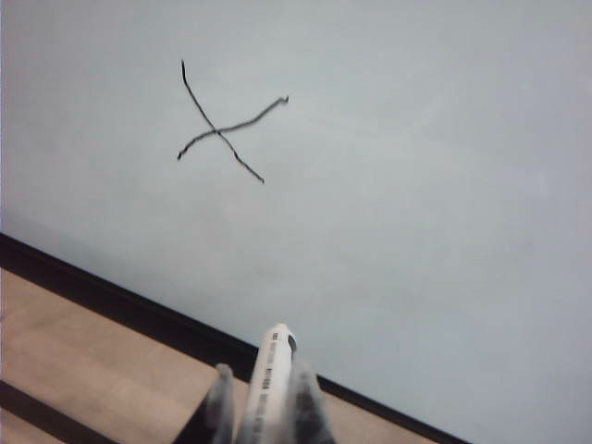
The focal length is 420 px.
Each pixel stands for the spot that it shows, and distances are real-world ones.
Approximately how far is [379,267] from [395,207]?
0.048 m

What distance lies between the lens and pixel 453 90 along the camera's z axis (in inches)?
8.89

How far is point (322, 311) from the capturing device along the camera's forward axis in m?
0.329

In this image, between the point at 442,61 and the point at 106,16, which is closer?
the point at 442,61

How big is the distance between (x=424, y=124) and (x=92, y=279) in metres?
0.364

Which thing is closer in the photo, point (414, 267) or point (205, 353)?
point (414, 267)

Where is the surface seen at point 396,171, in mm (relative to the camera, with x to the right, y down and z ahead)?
(58, -30, 258)

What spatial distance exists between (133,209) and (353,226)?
200mm

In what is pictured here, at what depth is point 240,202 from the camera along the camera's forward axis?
0.318 metres

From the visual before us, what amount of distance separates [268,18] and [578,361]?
0.287m

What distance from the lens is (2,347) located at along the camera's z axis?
566mm

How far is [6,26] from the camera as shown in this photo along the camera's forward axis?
333 millimetres

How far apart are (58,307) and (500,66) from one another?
47.3 centimetres

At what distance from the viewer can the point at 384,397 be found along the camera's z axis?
1.124 feet

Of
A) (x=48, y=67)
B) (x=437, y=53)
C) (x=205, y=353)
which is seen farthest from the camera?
(x=205, y=353)

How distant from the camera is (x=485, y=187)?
0.241 meters

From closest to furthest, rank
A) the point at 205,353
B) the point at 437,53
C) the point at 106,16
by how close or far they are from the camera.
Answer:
the point at 437,53 → the point at 106,16 → the point at 205,353

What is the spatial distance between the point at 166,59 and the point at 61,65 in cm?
10.3

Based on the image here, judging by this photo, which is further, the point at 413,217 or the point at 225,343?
the point at 225,343

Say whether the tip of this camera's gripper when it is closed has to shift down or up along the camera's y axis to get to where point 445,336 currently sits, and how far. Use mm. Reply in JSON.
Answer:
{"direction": "down", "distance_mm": 44}

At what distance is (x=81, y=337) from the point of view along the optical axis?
0.473 metres

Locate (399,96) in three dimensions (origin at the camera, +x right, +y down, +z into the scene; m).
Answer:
(0.055, -0.070, 0.239)

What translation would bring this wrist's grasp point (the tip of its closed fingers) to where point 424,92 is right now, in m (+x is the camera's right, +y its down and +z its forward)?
(0.077, -0.108, 0.137)

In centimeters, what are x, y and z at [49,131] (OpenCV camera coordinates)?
(-21.9, -7.7, 36.8)

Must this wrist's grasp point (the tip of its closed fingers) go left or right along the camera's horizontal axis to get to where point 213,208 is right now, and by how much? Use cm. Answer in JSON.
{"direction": "left", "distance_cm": 6.1}

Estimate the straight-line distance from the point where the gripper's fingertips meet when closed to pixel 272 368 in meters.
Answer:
0.012

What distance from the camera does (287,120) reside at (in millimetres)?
275
